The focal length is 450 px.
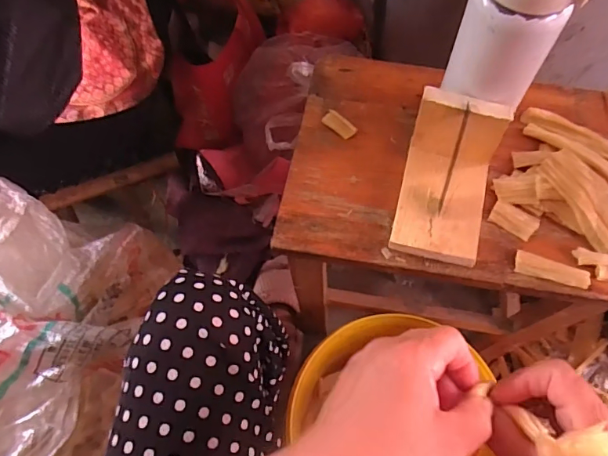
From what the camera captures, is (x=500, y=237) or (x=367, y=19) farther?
(x=367, y=19)

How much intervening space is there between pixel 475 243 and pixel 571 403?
0.165 metres

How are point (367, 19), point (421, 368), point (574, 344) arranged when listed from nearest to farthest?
point (421, 368)
point (574, 344)
point (367, 19)

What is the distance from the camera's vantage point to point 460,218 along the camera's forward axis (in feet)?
1.301

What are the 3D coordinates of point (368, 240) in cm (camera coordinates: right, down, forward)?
(5.9, 1.2, 41.2)

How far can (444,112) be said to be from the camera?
0.382 meters

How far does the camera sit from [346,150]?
1.488ft

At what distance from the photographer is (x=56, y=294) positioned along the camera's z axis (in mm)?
540

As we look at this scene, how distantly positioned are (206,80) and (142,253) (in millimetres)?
282

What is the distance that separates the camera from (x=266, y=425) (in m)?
0.360

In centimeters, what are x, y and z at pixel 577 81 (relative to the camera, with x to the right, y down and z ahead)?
(36.6, -19.6, 58.4)

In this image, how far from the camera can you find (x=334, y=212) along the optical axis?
42.7cm

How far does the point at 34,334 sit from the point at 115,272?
126 millimetres

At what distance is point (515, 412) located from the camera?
0.259 m

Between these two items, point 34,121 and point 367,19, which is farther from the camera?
point 367,19

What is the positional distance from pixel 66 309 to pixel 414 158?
0.436 metres

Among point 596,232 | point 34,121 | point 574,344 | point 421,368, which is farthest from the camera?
point 574,344

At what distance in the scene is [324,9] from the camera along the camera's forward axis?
763 millimetres

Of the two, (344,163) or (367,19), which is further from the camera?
(367,19)

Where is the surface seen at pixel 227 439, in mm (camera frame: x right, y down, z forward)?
(-53, 149, 326)

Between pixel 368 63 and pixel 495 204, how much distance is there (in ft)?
0.689

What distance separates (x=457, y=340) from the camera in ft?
0.872

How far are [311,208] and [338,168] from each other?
0.162 ft
